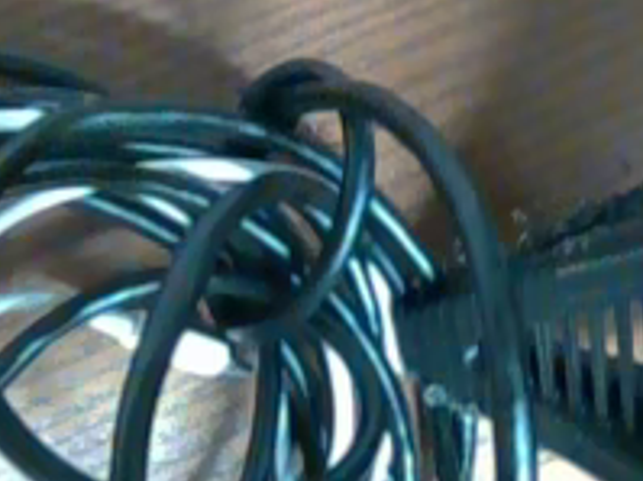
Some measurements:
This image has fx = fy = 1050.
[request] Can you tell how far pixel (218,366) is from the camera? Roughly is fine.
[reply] 18 cm
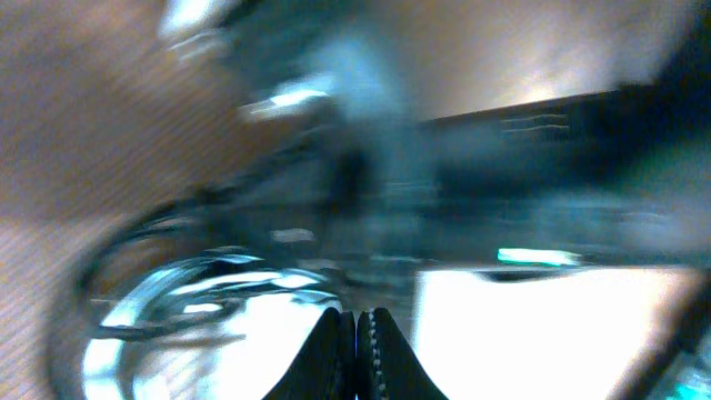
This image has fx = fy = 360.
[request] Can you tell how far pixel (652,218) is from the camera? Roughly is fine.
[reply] 9 cm
